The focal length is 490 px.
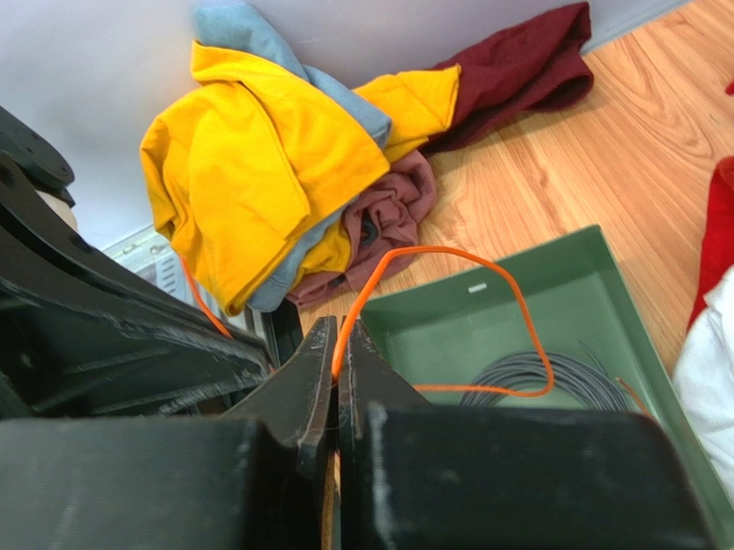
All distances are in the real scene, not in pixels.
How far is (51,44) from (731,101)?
0.57 metres

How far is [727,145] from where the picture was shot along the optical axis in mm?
404

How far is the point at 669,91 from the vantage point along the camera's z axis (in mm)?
443

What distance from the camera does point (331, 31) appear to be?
1.518 feet

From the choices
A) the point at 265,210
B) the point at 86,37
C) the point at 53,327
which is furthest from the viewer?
the point at 86,37

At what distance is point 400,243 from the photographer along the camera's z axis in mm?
461

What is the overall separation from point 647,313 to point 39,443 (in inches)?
16.19

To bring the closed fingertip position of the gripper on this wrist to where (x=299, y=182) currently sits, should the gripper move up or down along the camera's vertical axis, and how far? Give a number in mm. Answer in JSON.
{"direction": "up", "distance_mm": 87}

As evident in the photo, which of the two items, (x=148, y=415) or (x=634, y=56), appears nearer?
(x=148, y=415)

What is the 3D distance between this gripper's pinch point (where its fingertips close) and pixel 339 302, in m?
0.33

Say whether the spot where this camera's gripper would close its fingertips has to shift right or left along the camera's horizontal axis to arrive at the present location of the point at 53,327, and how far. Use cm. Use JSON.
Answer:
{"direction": "left", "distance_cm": 9.5}

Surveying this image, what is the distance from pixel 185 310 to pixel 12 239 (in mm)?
60

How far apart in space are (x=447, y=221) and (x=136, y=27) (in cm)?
32.6

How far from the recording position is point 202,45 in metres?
0.43

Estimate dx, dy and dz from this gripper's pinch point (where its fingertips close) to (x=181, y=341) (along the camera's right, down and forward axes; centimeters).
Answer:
(-5.6, 0.7, 2.2)

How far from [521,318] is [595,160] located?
0.16 m

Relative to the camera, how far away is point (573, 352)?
0.38 metres

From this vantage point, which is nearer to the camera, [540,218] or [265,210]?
[265,210]

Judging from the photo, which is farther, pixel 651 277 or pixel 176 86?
pixel 176 86

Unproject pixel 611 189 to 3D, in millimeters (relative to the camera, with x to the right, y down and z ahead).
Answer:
(204, -72, 424)

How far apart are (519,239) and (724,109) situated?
192 millimetres

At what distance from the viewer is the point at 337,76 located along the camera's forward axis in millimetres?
503

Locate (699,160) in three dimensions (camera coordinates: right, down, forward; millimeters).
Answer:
(265, -91, 407)

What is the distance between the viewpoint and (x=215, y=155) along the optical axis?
414mm

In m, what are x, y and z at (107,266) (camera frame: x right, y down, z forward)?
(-0.094, -0.003, 0.173)

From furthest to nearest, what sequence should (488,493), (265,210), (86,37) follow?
(86,37), (265,210), (488,493)

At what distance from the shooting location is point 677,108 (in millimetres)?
433
